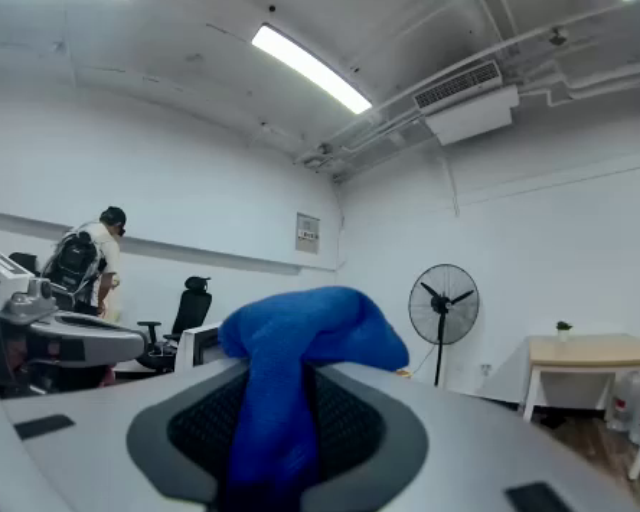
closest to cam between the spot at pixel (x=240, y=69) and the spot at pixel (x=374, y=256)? the spot at pixel (x=240, y=69)
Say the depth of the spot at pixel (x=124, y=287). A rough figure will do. 1.6m
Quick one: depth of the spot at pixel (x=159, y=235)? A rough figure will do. 1.8m
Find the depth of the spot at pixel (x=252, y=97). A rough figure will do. 2.2m
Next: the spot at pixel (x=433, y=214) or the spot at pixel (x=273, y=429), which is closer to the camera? the spot at pixel (x=273, y=429)
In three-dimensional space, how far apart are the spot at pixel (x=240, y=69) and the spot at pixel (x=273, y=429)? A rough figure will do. 2.8m
